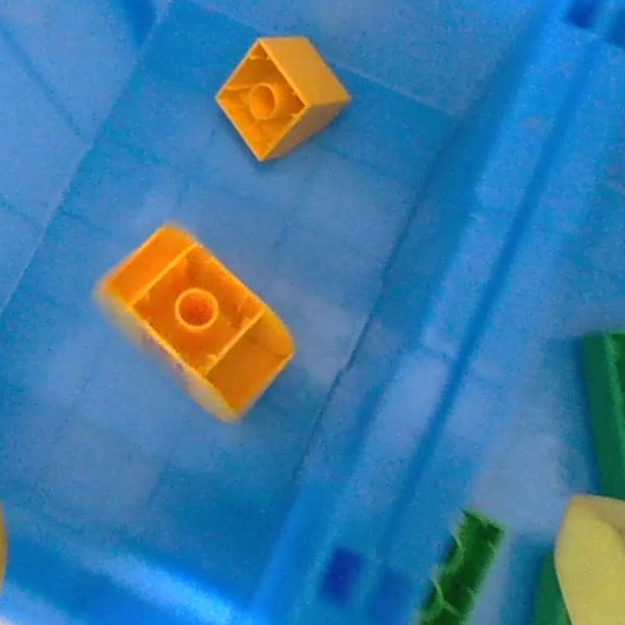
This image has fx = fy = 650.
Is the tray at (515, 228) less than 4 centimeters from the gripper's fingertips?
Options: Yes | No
No
